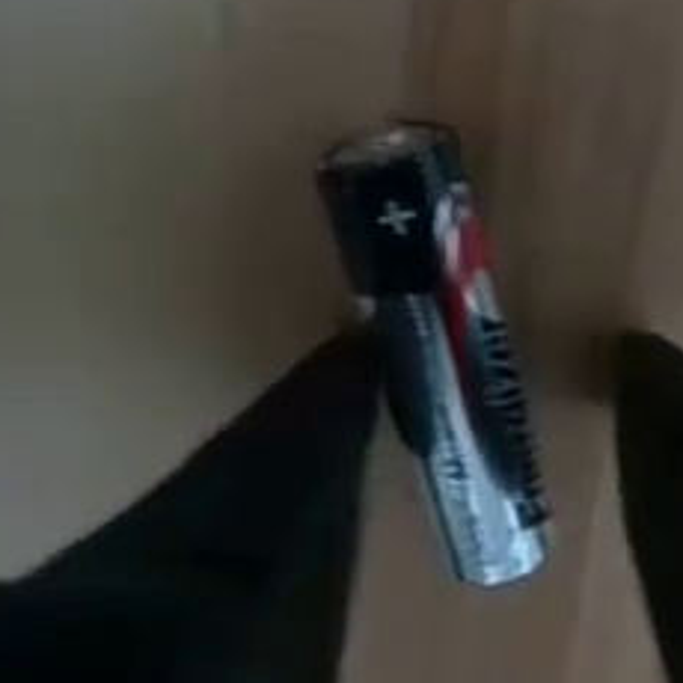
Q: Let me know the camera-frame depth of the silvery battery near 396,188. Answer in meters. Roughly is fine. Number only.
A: 0.08
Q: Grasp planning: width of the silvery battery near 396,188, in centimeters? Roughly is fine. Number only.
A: 1
